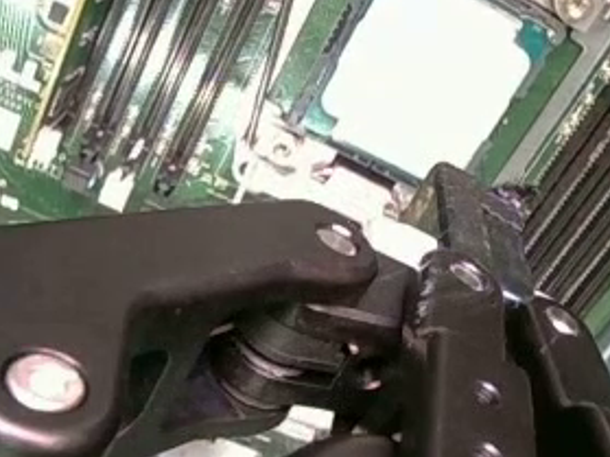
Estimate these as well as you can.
Estimate the camera's range to the spot at pixel (294, 27). I need it in cm. No need to be exact. -> 22cm.
Would you say the spot at pixel (339, 22) sits under 55cm away from the camera? -> Yes.
Estimate the camera's range to the spot at pixel (79, 14). I need it in cm. No need to be exact. -> 19cm.
For this image, determine the depth of the spot at pixel (495, 431). I need it in cm. No need to be exact. -> 9cm.
What's the range from the camera to the spot at pixel (9, 366)? I need it in cm. No need to be exact. -> 7cm.
Please determine how far apart the spot at pixel (318, 14) and the spot at pixel (9, 366) are. I need it in cm. No need to be exact. -> 17cm.
